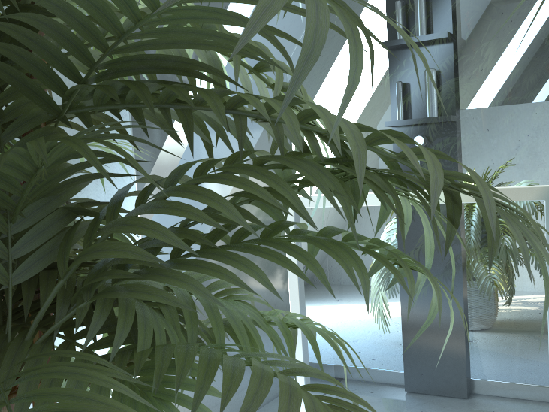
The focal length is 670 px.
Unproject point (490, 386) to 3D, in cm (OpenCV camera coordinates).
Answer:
(50, 42, 155)

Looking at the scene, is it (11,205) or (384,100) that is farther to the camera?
(384,100)

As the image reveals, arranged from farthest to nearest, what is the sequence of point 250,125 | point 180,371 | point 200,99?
1. point 250,125
2. point 200,99
3. point 180,371

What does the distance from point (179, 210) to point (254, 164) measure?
0.10 meters

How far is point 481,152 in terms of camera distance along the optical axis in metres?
1.51

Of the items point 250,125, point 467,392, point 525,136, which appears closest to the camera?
point 525,136

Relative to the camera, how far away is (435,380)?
1611mm

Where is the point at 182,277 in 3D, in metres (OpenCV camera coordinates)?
(-0.07, 0.05, 0.49)

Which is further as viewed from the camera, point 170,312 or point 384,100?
point 384,100

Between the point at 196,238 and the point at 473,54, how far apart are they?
1183 mm

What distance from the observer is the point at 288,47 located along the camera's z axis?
1737 millimetres

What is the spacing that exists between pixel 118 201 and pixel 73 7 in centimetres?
16

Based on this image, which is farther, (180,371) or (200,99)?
(200,99)

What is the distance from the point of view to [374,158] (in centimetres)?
164

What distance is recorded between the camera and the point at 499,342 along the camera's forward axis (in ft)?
5.01

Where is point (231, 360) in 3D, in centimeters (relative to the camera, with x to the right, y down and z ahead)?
(-3, 11, 46)

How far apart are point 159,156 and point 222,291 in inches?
55.2

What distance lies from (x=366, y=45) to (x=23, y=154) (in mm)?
1298

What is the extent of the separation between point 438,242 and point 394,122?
1.11m

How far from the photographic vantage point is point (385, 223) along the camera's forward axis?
1643 millimetres

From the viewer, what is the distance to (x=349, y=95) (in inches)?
11.3

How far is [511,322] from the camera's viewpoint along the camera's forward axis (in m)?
1.51

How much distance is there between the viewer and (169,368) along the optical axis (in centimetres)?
53
